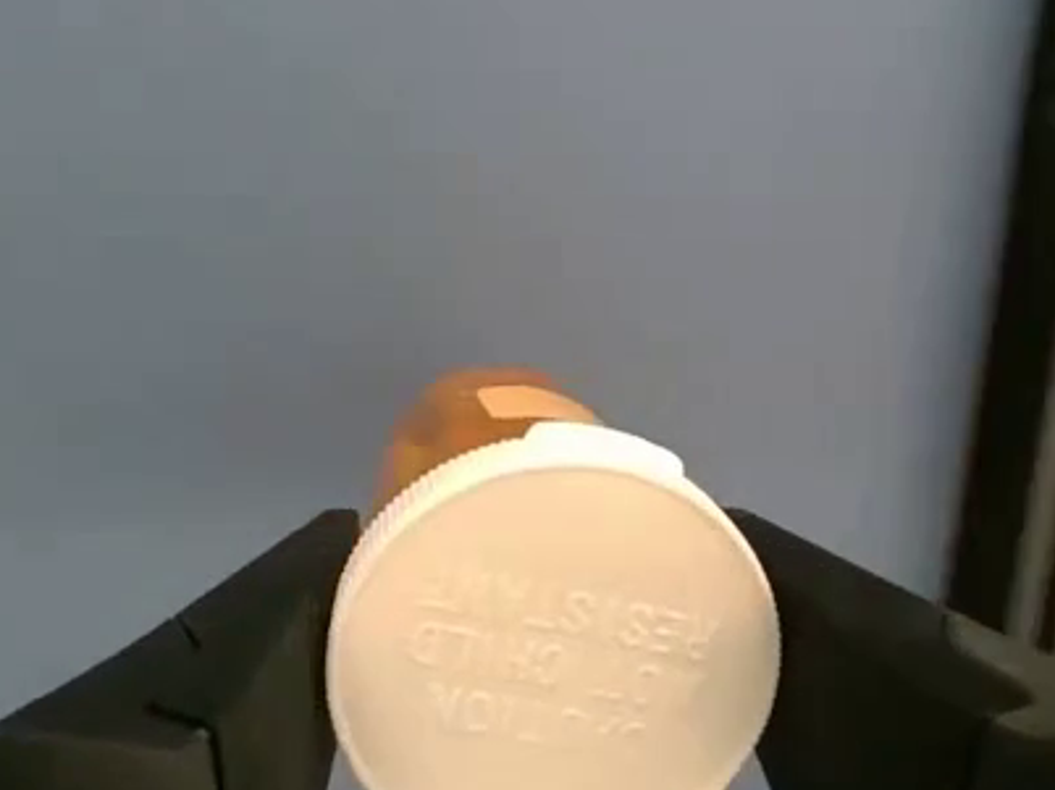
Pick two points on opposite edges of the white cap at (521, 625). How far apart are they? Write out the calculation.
Actual size ≈ 4.4 cm
Edges: (350, 557), (765, 722)
Apparent size = sqrt((765 - 350)^2 + (722 - 557)^2) = 447 px
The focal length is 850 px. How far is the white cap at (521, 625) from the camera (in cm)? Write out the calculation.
Distance from the camera = focal length * actual size / apparent size = 850 * 4.4 / 447 = 8.4 cm
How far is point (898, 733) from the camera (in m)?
0.069
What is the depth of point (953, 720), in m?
0.062
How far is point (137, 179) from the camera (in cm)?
15.4
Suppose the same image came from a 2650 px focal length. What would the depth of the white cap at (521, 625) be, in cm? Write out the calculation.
Distance from the camera = focal length * actual size / apparent size = 2650 * 4.4 / 447 = 26.1 cm
